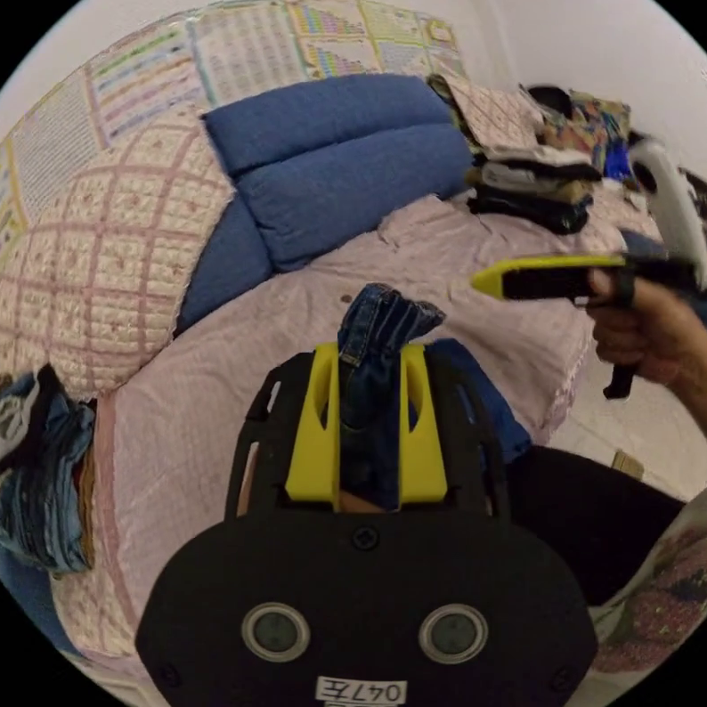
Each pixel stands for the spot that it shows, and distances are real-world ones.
From pixel column 466, row 143 to pixel column 278, row 340 it is 1733 millimetres.
Looking through the camera, pixel column 278, row 340 is about 717 millimetres away.
Between pixel column 244, row 317 and pixel column 421, row 229, the distance is 840 millimetres.
Measured from the camera, pixel column 421, row 229 is 1017 millimetres away.
